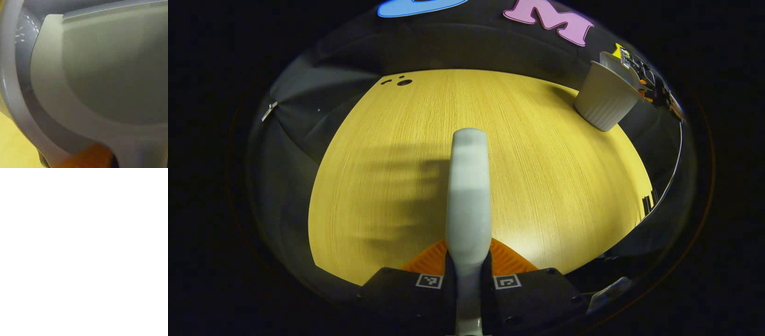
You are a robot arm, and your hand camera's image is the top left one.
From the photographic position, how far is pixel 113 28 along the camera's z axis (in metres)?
0.157

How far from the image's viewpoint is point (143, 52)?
0.477 feet

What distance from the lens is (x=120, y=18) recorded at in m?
0.154

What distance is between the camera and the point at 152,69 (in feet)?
0.465

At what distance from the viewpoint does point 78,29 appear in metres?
0.171

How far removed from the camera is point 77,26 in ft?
0.564

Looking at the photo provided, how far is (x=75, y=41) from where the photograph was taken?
0.172 m

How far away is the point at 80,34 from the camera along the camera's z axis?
0.558 feet
